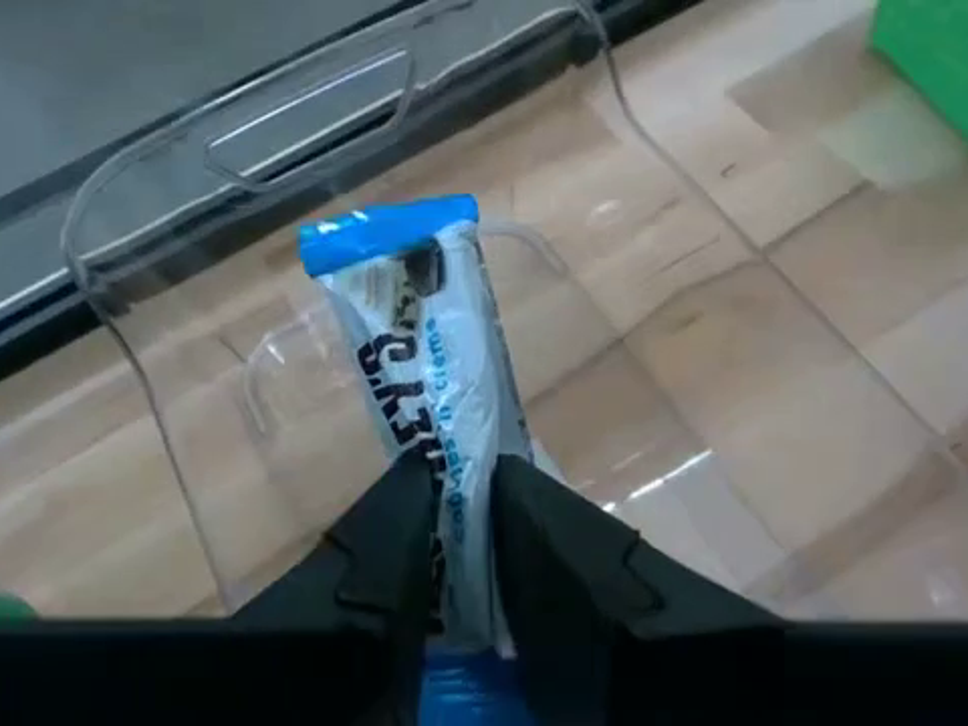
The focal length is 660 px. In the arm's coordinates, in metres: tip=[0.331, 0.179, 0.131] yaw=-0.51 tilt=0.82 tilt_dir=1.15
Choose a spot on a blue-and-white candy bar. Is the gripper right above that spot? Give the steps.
Blue-and-white candy bar: pixel (428, 343)
Spot straight below the gripper: (463, 482)
Offset right in the image: about -0.005 m
Offset up in the image: about 0.019 m
Image right, in the arm's axes = (cos(yaw), sin(yaw)) = (cos(-0.51), sin(-0.51)) = (0.873, -0.488)
Image up, in the arm's axes = (-sin(yaw), cos(yaw)) = (0.488, 0.873)
Move = offset right * image right + offset up * image up = -0.005 * (0.873, -0.488) + 0.019 * (0.488, 0.873) = (0.005, 0.019) m
Target = tip + move = (0.331, 0.179) + (0.005, 0.019) = (0.336, 0.198) m
Length of the move = sqrt(0.005^2 + 0.019^2) = 0.01965 m
Lined up (within 0.02 m)? 0.01965 < 0.02, so yes
